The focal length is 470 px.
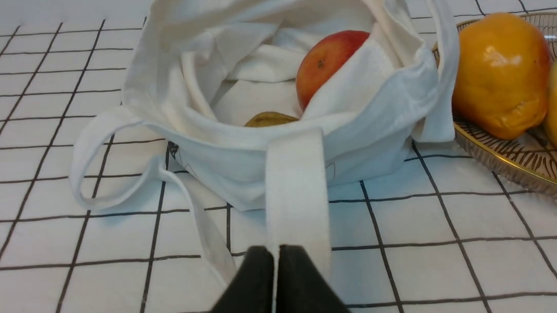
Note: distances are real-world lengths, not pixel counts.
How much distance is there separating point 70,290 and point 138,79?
14.3 centimetres

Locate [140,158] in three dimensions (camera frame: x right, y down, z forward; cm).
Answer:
(-10.6, 0.1, 35.7)

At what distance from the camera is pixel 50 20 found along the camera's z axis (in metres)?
0.533

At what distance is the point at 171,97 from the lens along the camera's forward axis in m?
0.317

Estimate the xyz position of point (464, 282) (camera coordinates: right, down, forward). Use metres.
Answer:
(0.109, 0.074, 0.277)

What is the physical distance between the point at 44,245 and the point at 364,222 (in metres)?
0.207

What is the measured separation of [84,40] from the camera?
19.81 inches

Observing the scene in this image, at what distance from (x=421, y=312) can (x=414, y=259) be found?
0.036 metres

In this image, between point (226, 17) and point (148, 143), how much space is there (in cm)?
11.8

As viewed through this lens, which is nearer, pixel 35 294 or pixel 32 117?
pixel 35 294

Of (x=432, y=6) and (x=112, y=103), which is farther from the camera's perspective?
(x=112, y=103)

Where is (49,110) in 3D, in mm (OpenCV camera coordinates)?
(-201, -41, 406)

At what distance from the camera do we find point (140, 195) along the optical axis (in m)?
0.327

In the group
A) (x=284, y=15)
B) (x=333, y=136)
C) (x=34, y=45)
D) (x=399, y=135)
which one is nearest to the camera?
(x=333, y=136)

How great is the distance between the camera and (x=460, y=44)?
34.7 cm

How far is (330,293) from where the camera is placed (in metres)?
0.090

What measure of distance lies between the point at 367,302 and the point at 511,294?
8.3cm

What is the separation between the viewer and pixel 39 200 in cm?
32.3

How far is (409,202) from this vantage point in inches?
12.80

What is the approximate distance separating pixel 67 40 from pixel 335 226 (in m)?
0.371

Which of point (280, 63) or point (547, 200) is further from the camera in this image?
point (280, 63)

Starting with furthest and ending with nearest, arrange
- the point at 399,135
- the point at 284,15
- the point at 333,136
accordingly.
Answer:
the point at 284,15
the point at 399,135
the point at 333,136

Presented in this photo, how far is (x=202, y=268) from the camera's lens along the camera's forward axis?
0.281m
